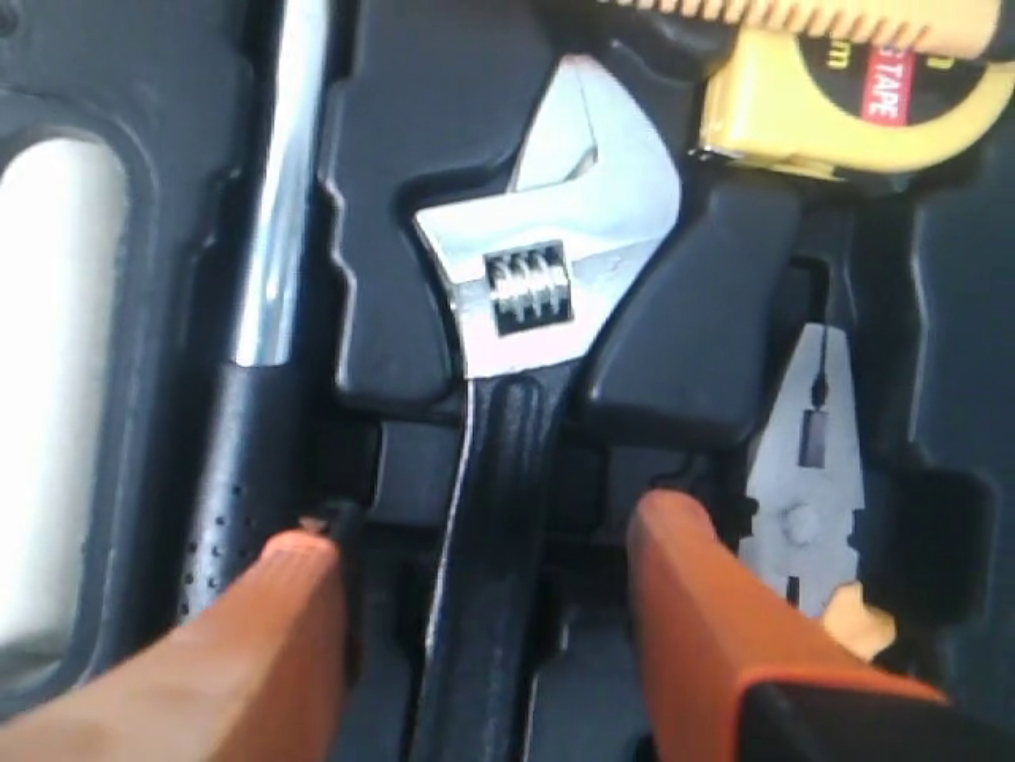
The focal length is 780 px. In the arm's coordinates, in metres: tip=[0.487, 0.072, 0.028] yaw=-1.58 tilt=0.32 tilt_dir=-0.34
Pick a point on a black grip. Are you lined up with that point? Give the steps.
Black grip: at (241, 453)
Spot straight below the gripper: (501, 551)
Offset right in the image ≈ -0.038 m
Offset up in the image ≈ 0.016 m
Image right, in the arm's axes = (cos(yaw), sin(yaw)) = (cos(-1.58), sin(-1.58)) = (-0.009, -1.000)
Image up, in the arm's axes = (-sin(yaw), cos(yaw)) = (1.000, -0.009)
Move = offset right × image right + offset up × image up = -0.038 × (-0.009, -1.000) + 0.016 × (1.000, -0.009) = (0.016, 0.038) m
Target = tip + move = (0.487, 0.072) + (0.016, 0.038) = (0.503, 0.110) m
Distance to move = √(0.016² + 0.038²) = 0.041 m
Lined up (within 0.02 m)? 0.041 ≥ 0.02, so no
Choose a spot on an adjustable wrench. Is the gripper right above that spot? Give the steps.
Adjustable wrench: at (547, 270)
Spot straight below the gripper: (501, 551)
Offset right in the image ≈ 0.006 m
Offset up in the image ≈ 0.043 m
Image right, in the arm's axes = (cos(yaw), sin(yaw)) = (cos(-1.58), sin(-1.58)) = (-0.009, -1.000)
Image up, in the arm's axes = (-sin(yaw), cos(yaw)) = (1.000, -0.009)
Move = offset right × image right + offset up × image up = 0.006 × (-0.009, -1.000) + 0.043 × (1.000, -0.009) = (0.043, -0.006) m
Target = tip + move = (0.487, 0.072) + (0.043, -0.006) = (0.530, 0.066) m
Distance to move = √(0.043² + (-0.006)²) = 0.043 m
Lined up (within 0.02 m)? 0.043 ≥ 0.02, so no
